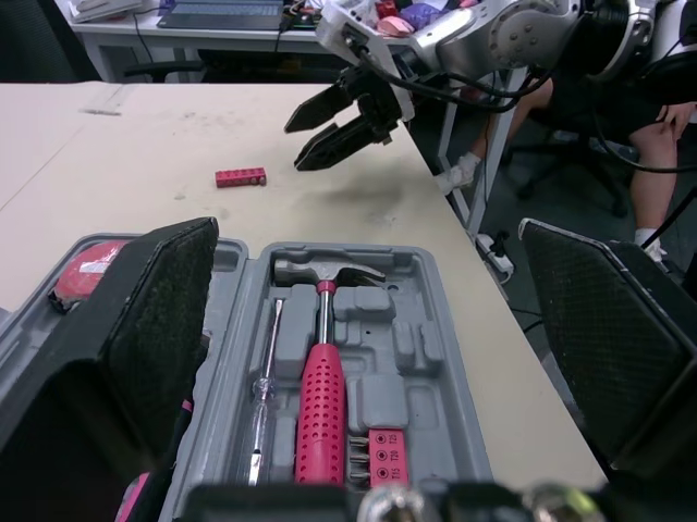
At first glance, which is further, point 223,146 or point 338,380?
point 223,146

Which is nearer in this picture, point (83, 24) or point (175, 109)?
point (175, 109)

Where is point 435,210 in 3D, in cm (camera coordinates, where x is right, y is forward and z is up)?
(8.4, 41.0, 4.9)

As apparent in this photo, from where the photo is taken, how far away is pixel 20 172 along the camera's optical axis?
42.6 centimetres

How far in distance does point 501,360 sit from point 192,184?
0.32 m

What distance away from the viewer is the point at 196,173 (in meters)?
0.43

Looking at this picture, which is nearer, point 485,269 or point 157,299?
point 157,299

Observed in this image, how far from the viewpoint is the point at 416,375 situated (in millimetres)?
237

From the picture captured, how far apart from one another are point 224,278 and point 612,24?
34.2cm

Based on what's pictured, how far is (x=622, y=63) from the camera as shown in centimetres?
32.4

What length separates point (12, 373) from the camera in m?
0.22

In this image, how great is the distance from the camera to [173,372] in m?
0.07

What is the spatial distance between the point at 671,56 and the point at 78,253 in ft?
1.47

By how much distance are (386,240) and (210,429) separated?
0.706 ft

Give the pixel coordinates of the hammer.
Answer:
(318, 402)

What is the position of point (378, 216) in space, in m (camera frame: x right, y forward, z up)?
(0.028, 0.392, 0.041)

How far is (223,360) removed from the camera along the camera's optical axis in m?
0.23

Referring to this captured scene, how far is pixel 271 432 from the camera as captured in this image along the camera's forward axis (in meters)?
0.20
